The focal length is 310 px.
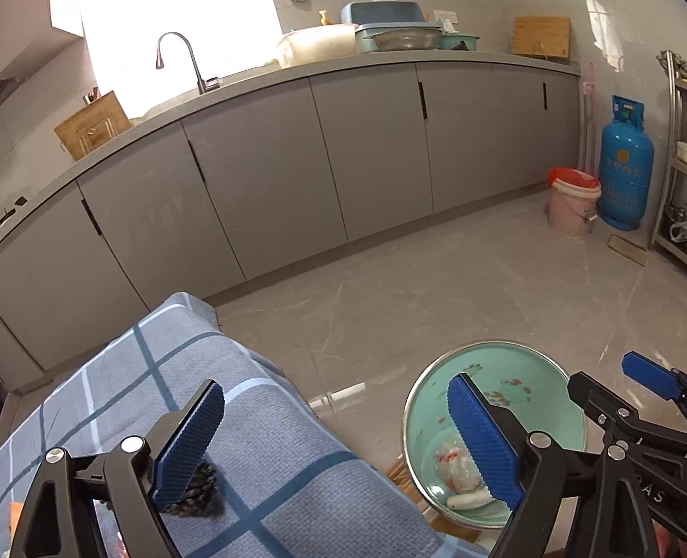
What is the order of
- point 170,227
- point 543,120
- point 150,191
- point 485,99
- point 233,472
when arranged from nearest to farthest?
point 233,472, point 150,191, point 170,227, point 485,99, point 543,120

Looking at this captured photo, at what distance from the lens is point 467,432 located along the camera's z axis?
91 millimetres

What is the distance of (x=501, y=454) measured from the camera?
0.220 feet

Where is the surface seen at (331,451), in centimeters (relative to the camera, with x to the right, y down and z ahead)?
(-0.8, 12.6, 19.9)

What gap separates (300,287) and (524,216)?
3.663 feet

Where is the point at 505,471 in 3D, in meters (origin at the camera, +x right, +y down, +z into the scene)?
(0.045, 0.051, 0.063)

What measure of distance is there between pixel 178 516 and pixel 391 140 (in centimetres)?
116.8

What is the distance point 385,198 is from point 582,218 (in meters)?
0.886

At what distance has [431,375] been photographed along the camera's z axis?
1.084 ft

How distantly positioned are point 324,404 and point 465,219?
3.453 feet

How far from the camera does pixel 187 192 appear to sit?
89.6cm

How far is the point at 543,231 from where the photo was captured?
1178 millimetres

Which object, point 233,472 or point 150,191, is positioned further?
point 150,191

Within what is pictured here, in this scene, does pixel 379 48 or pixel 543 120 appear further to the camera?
pixel 543 120

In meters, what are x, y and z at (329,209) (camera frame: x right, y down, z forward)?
(-0.051, -0.258, 1.119)

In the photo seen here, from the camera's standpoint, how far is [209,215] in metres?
0.966

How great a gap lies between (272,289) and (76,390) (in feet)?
3.099

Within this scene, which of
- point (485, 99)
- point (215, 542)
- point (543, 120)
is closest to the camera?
point (215, 542)

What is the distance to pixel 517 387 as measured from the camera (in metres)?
0.358

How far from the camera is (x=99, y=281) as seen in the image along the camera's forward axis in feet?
2.963

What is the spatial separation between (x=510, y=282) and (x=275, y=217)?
0.870m

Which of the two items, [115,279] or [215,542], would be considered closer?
[215,542]

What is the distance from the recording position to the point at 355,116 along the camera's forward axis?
3.148 ft
